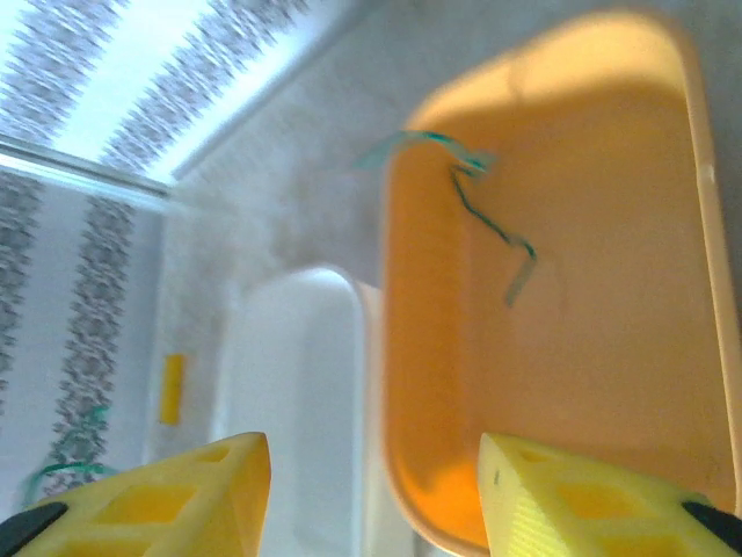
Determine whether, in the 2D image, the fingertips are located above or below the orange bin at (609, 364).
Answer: below
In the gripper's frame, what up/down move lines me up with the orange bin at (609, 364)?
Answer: down: 6.6cm
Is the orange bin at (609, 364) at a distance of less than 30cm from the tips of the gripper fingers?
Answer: yes
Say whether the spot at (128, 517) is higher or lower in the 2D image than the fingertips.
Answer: lower
